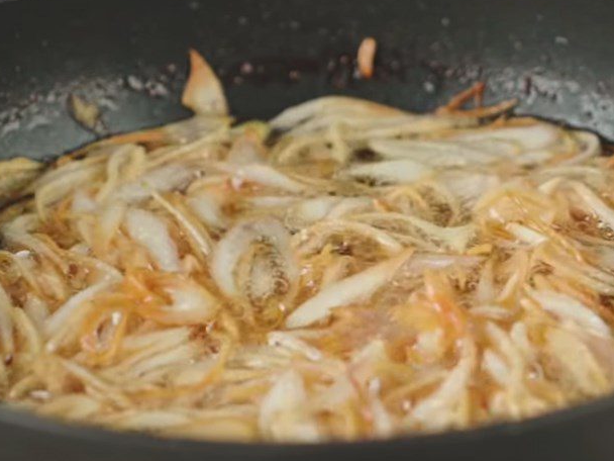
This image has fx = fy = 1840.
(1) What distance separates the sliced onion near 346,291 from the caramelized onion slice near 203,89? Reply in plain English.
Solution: I get 12.3 cm.
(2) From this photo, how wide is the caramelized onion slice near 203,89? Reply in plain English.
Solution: Best guess: 1.3 cm.
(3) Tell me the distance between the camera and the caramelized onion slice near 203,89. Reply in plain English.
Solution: Maybe 61.0 cm.
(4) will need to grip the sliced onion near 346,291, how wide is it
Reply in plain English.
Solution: About 0.7 cm.
